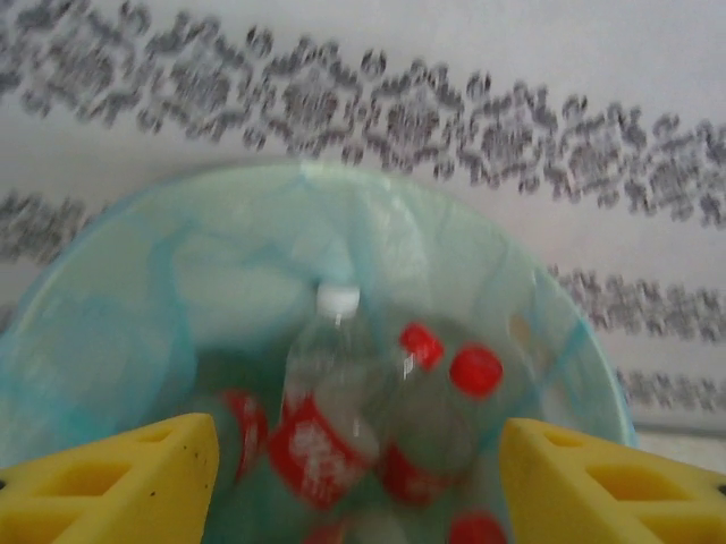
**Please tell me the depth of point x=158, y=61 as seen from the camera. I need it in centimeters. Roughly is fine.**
23 centimeters

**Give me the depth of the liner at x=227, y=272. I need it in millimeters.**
286 millimeters

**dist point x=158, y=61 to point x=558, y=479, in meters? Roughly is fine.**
0.26 meters

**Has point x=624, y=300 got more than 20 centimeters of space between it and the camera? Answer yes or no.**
yes

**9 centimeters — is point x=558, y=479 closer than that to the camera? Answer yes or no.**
yes

